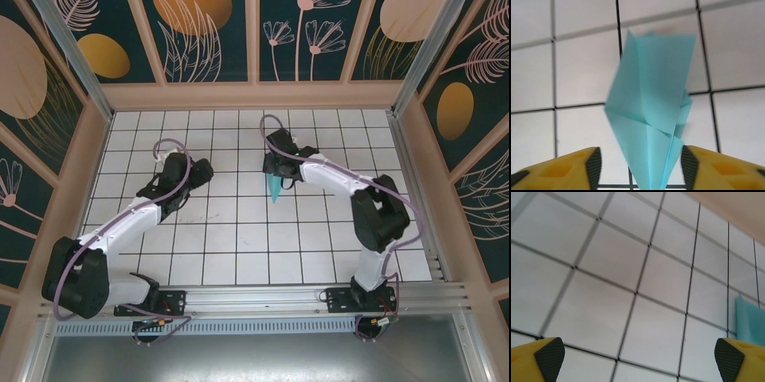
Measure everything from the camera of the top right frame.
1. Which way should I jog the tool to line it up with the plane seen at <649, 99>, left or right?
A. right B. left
A. right
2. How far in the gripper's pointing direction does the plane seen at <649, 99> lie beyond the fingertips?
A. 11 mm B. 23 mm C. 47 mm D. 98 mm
D. 98 mm
